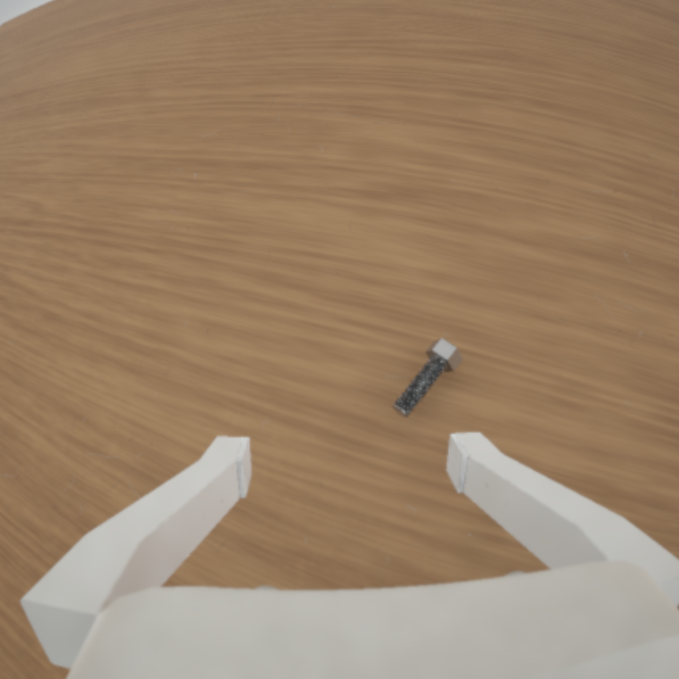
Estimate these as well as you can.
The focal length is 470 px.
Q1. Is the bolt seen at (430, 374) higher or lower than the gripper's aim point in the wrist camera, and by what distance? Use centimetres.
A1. Up by 1.5 centimeters

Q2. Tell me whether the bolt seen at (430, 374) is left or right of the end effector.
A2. Right

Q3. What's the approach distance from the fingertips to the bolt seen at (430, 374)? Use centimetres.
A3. 3.8 centimeters

